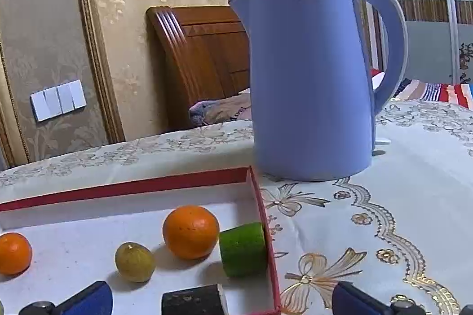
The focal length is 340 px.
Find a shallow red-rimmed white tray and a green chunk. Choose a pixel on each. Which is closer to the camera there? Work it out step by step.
Shallow red-rimmed white tray: at (75, 231), depth ≈ 32.4 cm
Green chunk: at (242, 245), depth ≈ 21.5 cm
Comparison: 21.5 < 32.4
Answer: green chunk
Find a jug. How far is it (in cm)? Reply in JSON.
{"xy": [315, 101], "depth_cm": 33.0}
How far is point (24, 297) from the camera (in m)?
0.237
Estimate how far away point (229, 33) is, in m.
1.330
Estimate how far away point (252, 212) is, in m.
0.303
